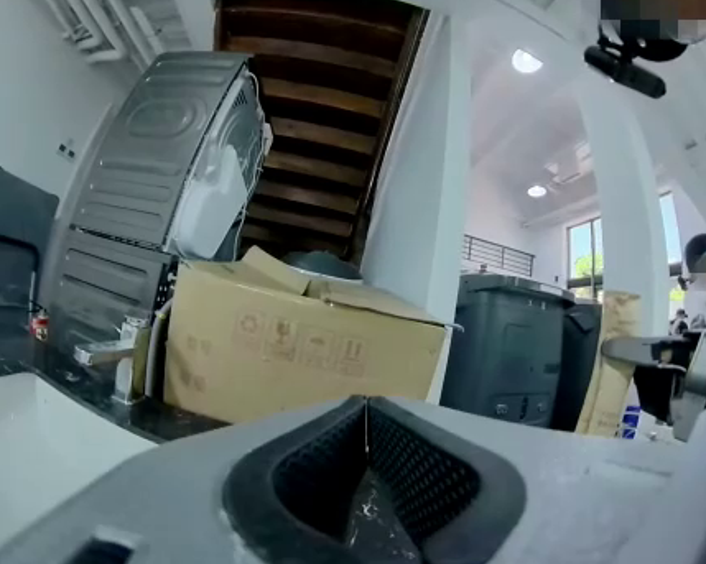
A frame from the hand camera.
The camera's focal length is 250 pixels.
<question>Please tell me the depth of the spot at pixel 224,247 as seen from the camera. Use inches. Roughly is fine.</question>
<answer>The depth is 39 inches.</answer>
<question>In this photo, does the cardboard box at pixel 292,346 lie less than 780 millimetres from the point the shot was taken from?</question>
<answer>yes</answer>
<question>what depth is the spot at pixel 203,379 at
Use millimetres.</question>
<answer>Roughly 418 millimetres.</answer>
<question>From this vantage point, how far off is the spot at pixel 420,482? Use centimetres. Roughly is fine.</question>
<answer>7 centimetres from the camera.</answer>
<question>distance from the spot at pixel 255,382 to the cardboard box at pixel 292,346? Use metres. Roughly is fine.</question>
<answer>It's about 0.10 metres.</answer>
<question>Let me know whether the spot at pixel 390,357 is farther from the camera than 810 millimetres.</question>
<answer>no</answer>
